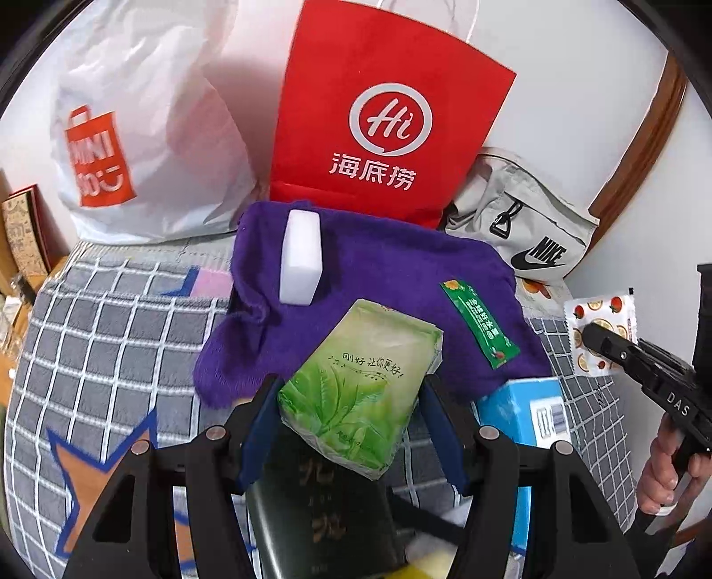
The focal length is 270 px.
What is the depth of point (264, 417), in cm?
8.9
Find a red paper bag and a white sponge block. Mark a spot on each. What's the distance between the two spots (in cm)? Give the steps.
Red paper bag: pixel (378, 115), depth: about 22.3 cm
White sponge block: pixel (301, 258), depth: about 21.9 cm
Offset in the image plane: about 16.6 cm
Depth offset = 22.3 - 21.9 = 0.4 cm
Distance = sqrt(offset in the image plane^2 + depth offset^2) = sqrt(16.6^2 + 0.4^2) = 16.6 cm
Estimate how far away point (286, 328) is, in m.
0.236
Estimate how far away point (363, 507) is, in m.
0.123
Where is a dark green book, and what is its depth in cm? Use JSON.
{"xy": [321, 503], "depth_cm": 11.8}
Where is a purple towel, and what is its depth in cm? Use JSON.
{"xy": [392, 262], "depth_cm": 32.9}
